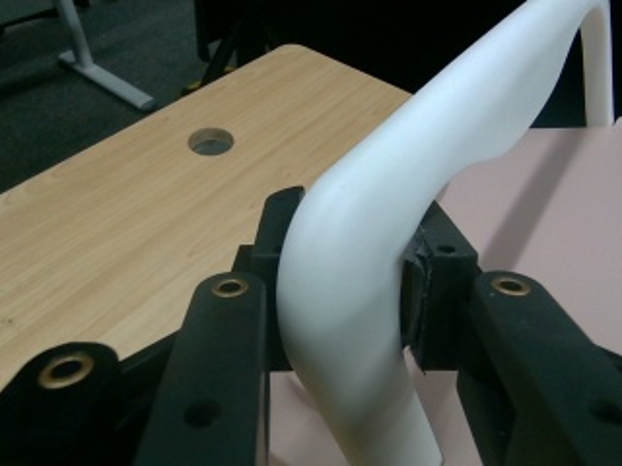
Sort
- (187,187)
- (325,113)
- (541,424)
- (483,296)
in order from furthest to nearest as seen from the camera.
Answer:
(325,113) → (187,187) → (483,296) → (541,424)

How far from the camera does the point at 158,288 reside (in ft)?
1.125

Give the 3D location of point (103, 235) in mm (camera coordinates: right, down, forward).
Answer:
(-182, 3, 374)

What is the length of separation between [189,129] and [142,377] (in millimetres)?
448

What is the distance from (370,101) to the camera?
0.548m

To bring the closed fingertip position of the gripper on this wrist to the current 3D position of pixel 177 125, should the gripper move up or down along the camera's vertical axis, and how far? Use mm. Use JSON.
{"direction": "up", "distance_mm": 119}

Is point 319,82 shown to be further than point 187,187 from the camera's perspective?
Yes

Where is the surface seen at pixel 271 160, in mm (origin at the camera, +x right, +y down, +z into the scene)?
(-43, -79, 457)

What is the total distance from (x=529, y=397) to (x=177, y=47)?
2134 millimetres

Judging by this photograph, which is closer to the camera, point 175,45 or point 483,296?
point 483,296

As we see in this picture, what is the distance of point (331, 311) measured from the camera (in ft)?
0.265

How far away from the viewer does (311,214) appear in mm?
82

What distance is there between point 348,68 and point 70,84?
1482 mm

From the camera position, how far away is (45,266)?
34.8cm

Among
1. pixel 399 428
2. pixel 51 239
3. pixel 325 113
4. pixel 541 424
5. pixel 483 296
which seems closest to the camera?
pixel 541 424

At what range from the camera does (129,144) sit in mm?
456

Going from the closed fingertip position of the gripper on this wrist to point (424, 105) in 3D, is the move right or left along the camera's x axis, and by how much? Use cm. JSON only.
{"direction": "right", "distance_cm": 1.8}

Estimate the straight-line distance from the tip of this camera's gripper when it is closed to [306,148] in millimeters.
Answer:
378

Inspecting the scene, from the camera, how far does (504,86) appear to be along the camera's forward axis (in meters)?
0.101

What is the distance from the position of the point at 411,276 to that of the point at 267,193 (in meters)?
0.348

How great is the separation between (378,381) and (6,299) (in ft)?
1.125

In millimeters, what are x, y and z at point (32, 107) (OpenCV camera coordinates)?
(-1009, -454, 1536)

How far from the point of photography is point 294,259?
8.1 cm

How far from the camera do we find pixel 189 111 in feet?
1.646

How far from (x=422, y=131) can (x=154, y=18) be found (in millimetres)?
2365

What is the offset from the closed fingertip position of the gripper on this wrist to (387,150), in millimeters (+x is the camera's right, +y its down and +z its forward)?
(9, -12, -21)

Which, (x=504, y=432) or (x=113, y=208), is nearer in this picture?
(x=504, y=432)
